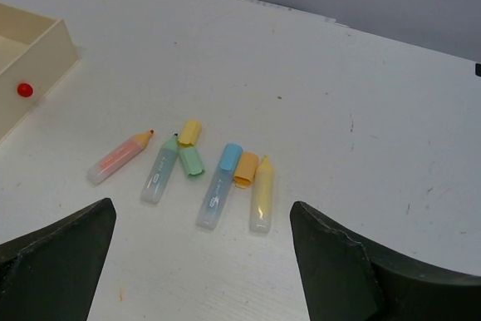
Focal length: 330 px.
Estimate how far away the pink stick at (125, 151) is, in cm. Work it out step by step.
True size ~ 10.5 cm
Opposite edges: (89, 180), (153, 131)
Apparent size = sqrt((153 - 89)**2 + (180 - 131)**2) = 81 px
Distance = focal length * true size / apparent size = 330 * 10.5 / 81 = 42.8 cm
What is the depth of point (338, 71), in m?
0.516
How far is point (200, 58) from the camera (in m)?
0.532
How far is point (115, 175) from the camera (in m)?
0.413
